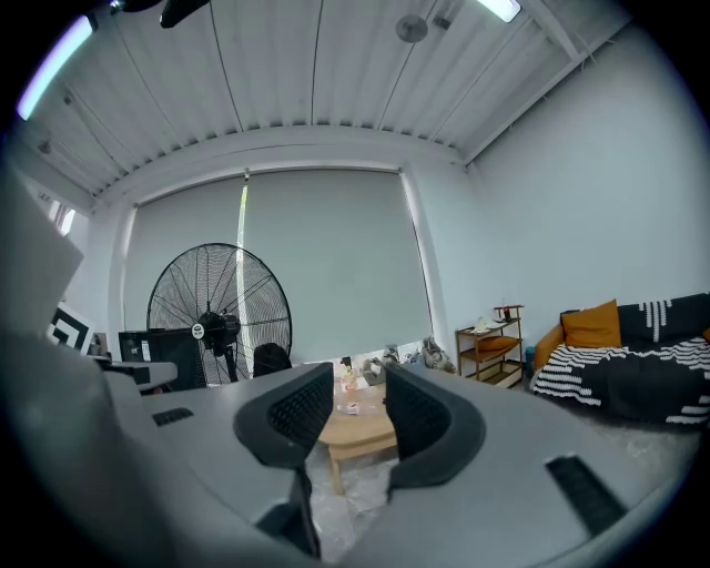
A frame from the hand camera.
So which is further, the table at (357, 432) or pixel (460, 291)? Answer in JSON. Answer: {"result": "pixel (460, 291)"}
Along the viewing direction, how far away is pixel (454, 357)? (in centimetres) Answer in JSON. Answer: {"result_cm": 134.4}
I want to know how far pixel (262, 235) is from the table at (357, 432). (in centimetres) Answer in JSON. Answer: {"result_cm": 156.8}
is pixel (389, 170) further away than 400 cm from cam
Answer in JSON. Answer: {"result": false}
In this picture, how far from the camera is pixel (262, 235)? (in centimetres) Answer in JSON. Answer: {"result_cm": 133.3}
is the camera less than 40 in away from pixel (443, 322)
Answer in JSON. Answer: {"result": false}
